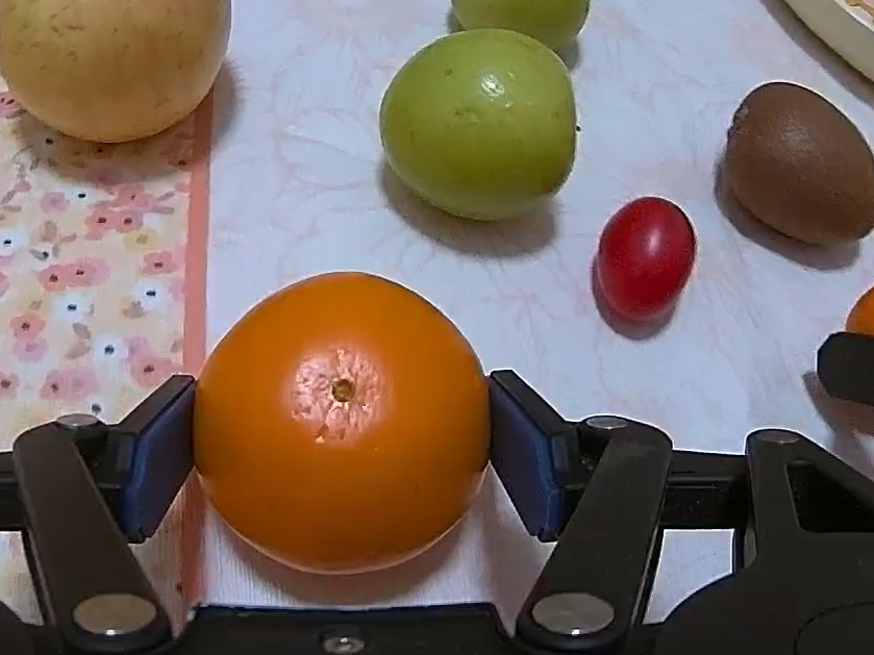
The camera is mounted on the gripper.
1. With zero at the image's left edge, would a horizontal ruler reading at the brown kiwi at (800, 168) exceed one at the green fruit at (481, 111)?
yes
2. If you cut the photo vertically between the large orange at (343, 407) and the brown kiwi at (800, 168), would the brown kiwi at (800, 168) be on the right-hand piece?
yes
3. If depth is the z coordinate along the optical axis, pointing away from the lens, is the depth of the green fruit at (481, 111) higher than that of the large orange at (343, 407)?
yes
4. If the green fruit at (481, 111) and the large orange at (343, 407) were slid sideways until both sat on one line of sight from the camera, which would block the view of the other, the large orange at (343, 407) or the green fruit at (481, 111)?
the large orange
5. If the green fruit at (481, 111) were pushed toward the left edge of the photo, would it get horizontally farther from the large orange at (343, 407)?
no
